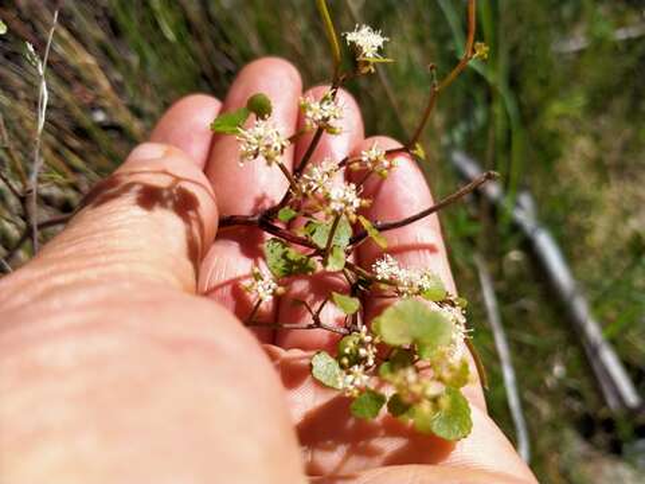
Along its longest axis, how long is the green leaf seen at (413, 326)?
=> 1.8 centimetres
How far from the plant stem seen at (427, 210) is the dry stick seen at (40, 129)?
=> 10.3 centimetres
